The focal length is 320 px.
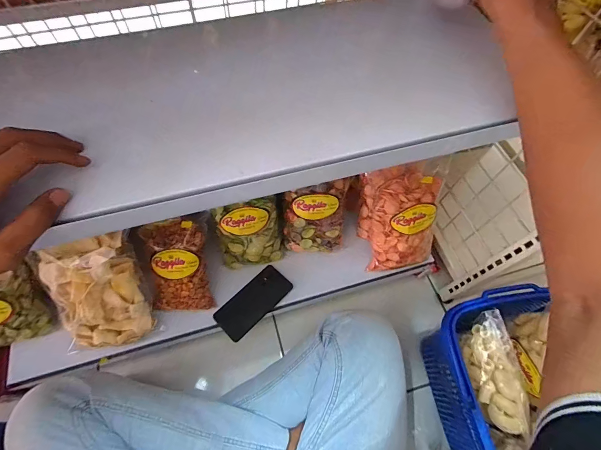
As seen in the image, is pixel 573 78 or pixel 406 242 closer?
pixel 573 78

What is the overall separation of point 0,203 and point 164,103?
1.583 feet

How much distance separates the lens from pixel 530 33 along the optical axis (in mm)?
311

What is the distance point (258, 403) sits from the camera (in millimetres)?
603

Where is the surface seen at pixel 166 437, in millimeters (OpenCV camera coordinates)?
(-210, 332, 492)

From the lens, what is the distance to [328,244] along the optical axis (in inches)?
27.94

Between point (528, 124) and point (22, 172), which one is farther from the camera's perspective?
point (528, 124)

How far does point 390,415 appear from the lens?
0.554 m

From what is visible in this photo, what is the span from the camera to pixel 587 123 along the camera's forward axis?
0.932 ft

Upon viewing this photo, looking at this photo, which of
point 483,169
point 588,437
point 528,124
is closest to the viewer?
point 588,437

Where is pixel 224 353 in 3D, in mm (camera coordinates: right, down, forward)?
(-170, 287, 705)

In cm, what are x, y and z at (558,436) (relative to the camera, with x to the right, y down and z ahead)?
(16.6, 13.7, 22.0)

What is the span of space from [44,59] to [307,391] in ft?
2.458

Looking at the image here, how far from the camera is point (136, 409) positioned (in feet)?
1.597

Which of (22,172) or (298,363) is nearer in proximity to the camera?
(22,172)

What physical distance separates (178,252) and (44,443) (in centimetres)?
32.3

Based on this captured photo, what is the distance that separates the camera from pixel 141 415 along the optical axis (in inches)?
19.18

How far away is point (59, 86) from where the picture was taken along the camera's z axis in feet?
1.810

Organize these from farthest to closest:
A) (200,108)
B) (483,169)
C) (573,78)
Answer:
(200,108), (483,169), (573,78)

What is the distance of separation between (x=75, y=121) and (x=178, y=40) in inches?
10.33

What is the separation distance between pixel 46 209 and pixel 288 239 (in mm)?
485

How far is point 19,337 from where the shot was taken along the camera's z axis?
57.6 centimetres

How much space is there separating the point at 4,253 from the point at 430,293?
82.6cm
